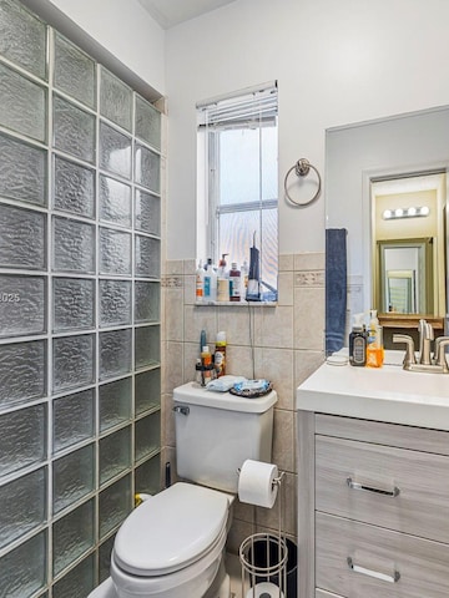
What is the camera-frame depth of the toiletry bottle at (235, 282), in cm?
160.4
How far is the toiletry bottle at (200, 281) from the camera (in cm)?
165.7
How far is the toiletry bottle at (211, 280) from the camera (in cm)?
162.5
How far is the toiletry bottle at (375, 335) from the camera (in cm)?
131.6
